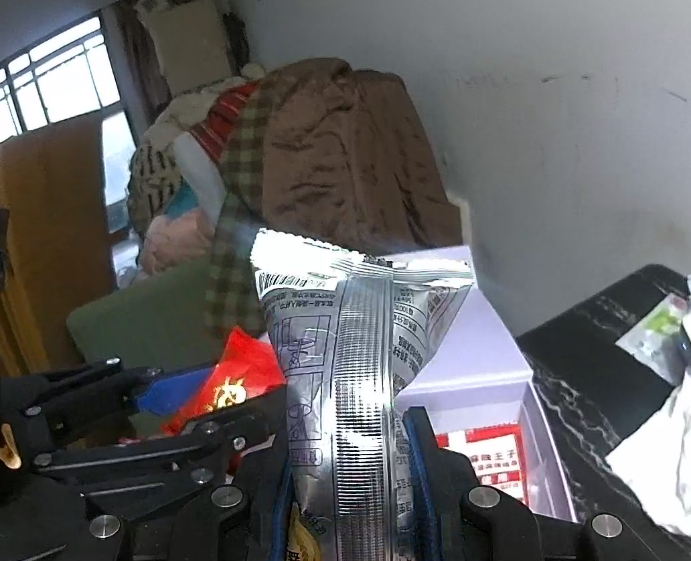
The spot at pixel (321, 367) vs the spot at pixel (485, 361): is the first one farther from the camera? Write 1 for yes and 0 for no.
=> 0
Compare the depth of the spot at pixel (212, 299) and the spot at pixel (72, 428). Which is farther?
=> The spot at pixel (212, 299) is further away.
How far from the camera would you say the spot at pixel (420, 467) is?
=> 8 cm or so.
So how far away from us is the spot at pixel (200, 316) in this picture?
=> 97 cm.
